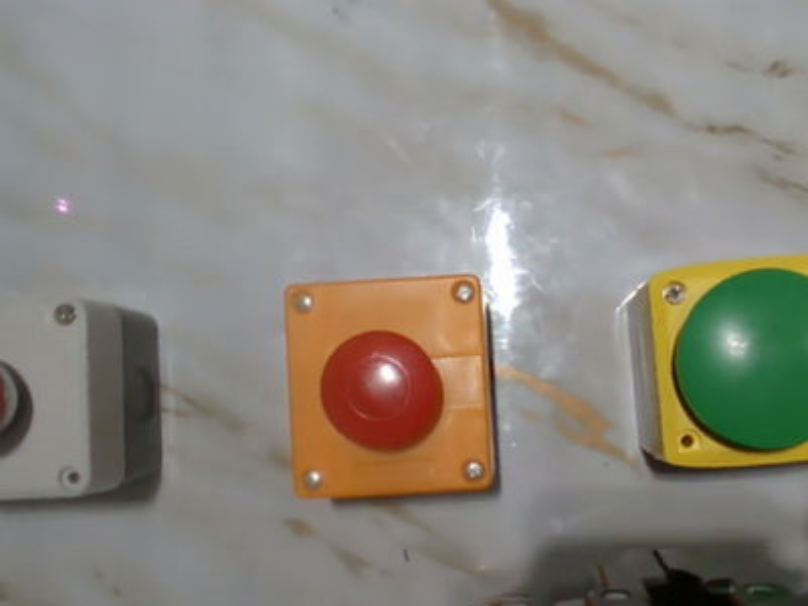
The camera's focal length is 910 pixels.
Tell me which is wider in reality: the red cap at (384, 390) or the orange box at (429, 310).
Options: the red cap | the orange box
the orange box
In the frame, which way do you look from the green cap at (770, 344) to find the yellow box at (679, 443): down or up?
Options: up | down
down
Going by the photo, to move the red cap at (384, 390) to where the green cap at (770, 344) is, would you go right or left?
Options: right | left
right
